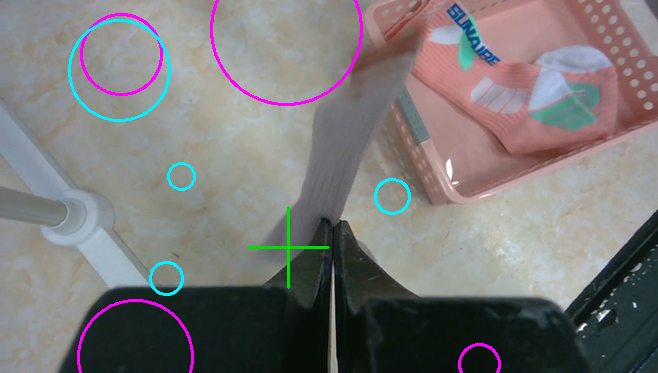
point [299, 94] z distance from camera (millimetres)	388
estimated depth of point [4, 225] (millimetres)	351
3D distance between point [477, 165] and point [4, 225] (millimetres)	511
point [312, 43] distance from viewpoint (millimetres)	402
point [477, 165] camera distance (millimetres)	369
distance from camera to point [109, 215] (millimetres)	346
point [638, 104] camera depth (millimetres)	374
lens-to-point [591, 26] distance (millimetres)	394
